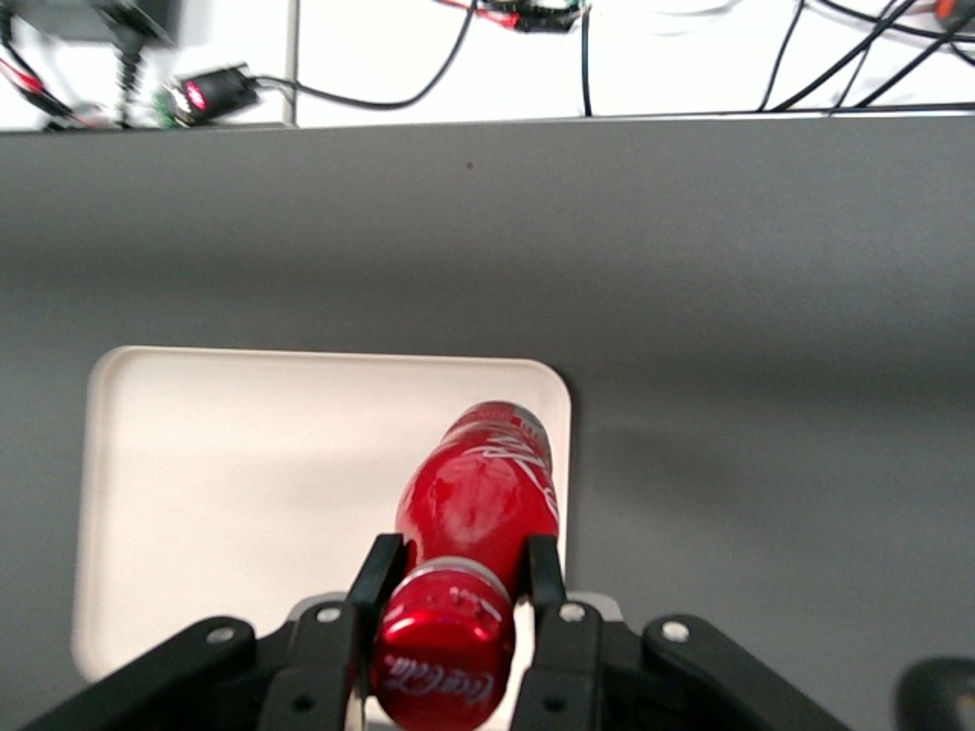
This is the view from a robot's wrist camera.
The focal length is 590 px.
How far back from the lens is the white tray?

18 in.

